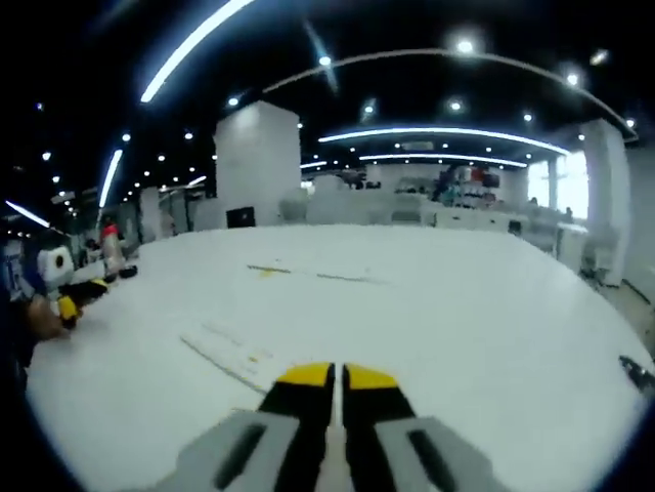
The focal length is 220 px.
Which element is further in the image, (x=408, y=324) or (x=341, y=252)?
(x=341, y=252)

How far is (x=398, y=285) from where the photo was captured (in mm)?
308

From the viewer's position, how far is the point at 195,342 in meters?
0.185

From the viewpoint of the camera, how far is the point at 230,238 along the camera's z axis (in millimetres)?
857

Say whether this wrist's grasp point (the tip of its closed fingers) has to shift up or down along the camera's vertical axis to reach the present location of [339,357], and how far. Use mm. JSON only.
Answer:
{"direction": "down", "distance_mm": 27}

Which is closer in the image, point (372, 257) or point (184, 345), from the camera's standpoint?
point (184, 345)

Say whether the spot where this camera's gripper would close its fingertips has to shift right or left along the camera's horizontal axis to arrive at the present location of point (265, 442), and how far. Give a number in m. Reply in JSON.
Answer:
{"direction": "left", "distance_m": 0.032}

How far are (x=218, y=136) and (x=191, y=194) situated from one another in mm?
2747

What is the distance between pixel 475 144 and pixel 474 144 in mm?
32

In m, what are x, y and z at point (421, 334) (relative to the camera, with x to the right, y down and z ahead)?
(0.086, 0.072, 0.193)

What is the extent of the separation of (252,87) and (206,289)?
3.429 meters

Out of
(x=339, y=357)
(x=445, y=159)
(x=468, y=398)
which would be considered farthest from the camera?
(x=445, y=159)

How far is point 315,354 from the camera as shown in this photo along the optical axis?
0.179 metres

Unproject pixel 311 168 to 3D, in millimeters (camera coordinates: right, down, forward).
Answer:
(-632, -2621, 5627)

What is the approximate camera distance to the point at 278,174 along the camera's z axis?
9.936 ft

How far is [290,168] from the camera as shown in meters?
3.244

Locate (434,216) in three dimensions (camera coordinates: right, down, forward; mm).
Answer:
(1050, -475, 2053)

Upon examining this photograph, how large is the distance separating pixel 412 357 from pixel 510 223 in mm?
2303

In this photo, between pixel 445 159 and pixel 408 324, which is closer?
pixel 408 324

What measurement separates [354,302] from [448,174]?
5681mm

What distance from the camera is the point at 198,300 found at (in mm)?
286

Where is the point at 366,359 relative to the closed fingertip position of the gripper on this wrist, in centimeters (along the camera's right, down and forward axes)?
(1.7, 2.7, 4.2)

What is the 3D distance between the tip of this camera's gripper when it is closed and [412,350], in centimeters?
7.9

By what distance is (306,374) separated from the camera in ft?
0.296

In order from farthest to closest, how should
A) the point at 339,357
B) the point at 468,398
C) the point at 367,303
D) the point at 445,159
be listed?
the point at 445,159 > the point at 367,303 > the point at 339,357 > the point at 468,398

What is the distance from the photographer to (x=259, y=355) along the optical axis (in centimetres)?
17.6

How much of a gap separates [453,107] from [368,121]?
1913 millimetres
